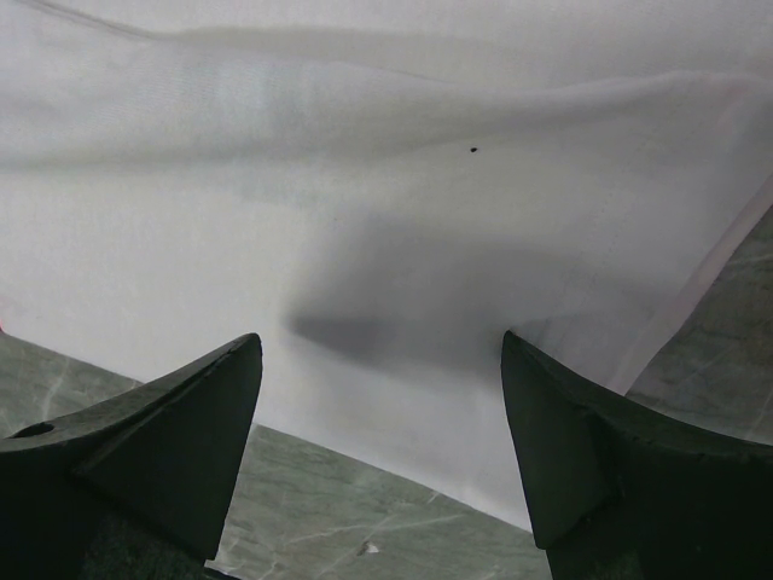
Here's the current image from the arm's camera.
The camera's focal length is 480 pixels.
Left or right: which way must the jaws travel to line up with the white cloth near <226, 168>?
Left.
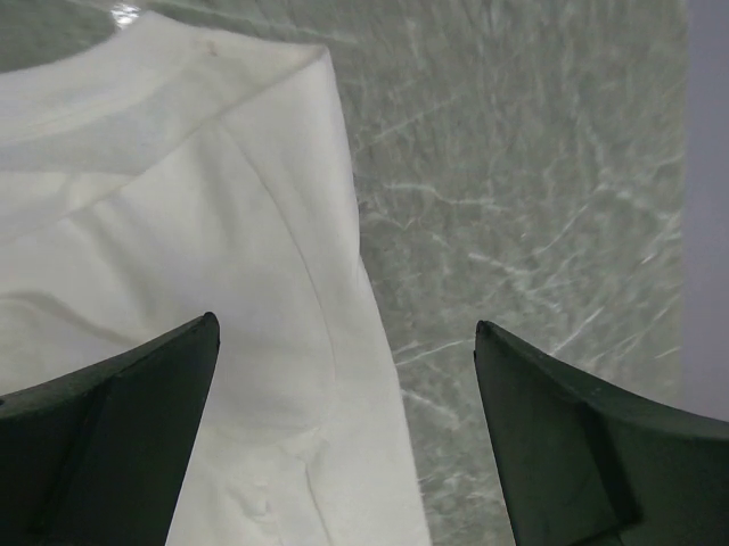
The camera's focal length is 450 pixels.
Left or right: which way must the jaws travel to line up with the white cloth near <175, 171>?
Left.
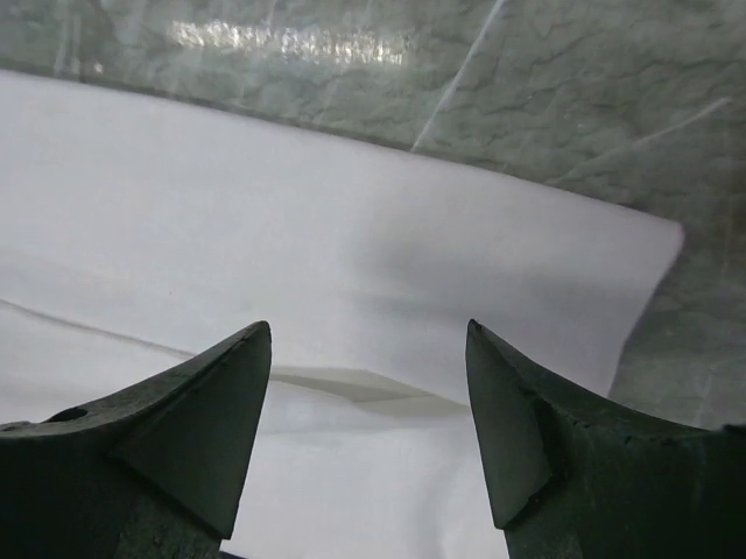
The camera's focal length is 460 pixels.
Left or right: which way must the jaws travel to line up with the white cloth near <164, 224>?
Left.
